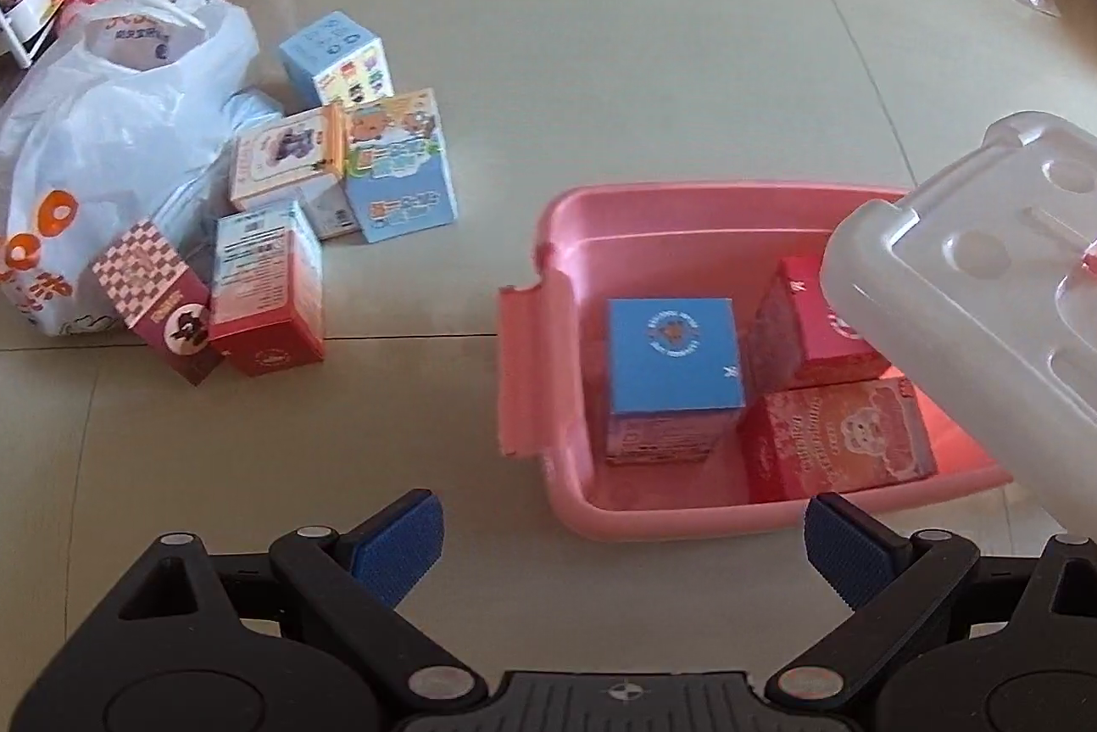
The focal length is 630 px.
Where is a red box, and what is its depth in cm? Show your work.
Location: (806, 326)
Edges: (798, 255), (821, 385)
Span in pixels = √((821 - 798)² + (385 - 255)²) = 132 px
Actual span ≈ 8.0 cm
Distance from the camera = focal length · actual span / span in pixels = 630 · 8.0 / 132 = 38.2 cm
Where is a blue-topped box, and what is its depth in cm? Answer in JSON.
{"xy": [672, 354], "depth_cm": 34.4}
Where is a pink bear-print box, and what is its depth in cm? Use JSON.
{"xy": [840, 449], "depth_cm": 36.8}
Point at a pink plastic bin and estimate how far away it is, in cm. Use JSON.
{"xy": [573, 225], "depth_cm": 34.7}
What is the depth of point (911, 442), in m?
0.37
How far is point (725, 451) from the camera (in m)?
0.42
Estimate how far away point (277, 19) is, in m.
0.63
